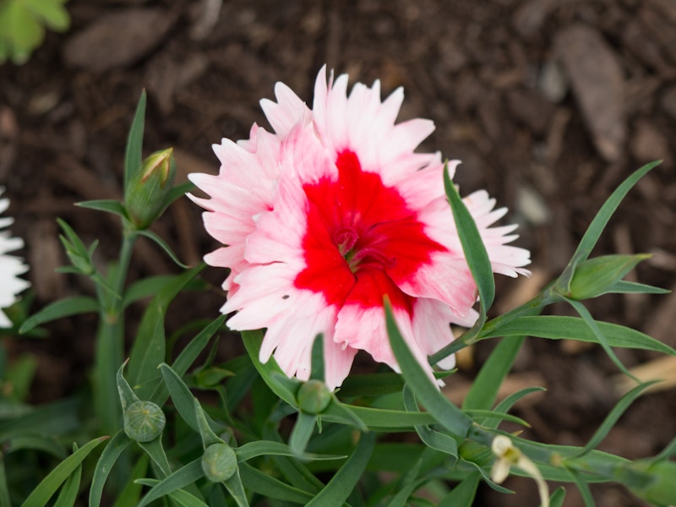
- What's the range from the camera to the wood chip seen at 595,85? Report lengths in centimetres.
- Approx. 23.2 cm
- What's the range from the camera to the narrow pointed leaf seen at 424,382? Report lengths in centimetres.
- Approx. 11.8 cm
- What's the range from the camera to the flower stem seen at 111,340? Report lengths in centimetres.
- Approx. 16.5 cm
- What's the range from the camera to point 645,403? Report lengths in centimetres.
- Approx. 21.8 cm
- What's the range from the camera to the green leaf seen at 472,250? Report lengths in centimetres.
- Approx. 12.5 cm
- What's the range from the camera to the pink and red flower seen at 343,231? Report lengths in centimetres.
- Approx. 13.9 cm
